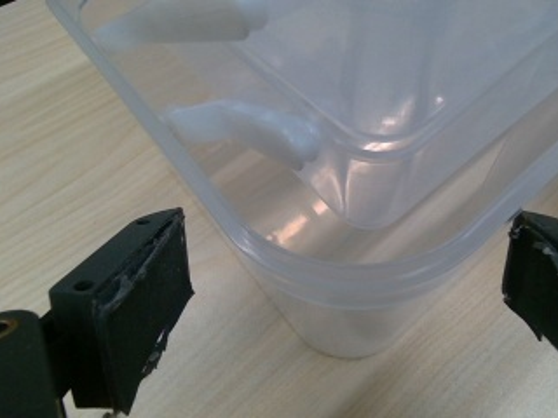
**Estimate the distance between the camera and the spot at x=372, y=128. Reply in plain English.**
In this image, the depth of the spot at x=372, y=128 is roughly 22.4 cm.

**camera to the spot at x=363, y=396 distance pls
Reply in plain English.**
The spot at x=363, y=396 is at a depth of 15.0 cm.

**Compute the depth of the spot at x=445, y=108 in camera coordinates. Reply in plain English.**
The spot at x=445, y=108 sits 22.4 cm from the camera.

**Tell me: the spot at x=135, y=70 or the spot at x=361, y=188, which is nearer the camera? Reply in plain English.**
For the spot at x=135, y=70 versus the spot at x=361, y=188, closer to the camera is the spot at x=361, y=188.

**How much distance separates the camera from the spot at x=154, y=201? Reply in plain English.**
The camera's distance to the spot at x=154, y=201 comes out to 21.9 cm.

**Estimate the camera's range to the spot at x=89, y=284. Reply in plain English.**
Seen from the camera, the spot at x=89, y=284 lies at a depth of 6.8 cm.

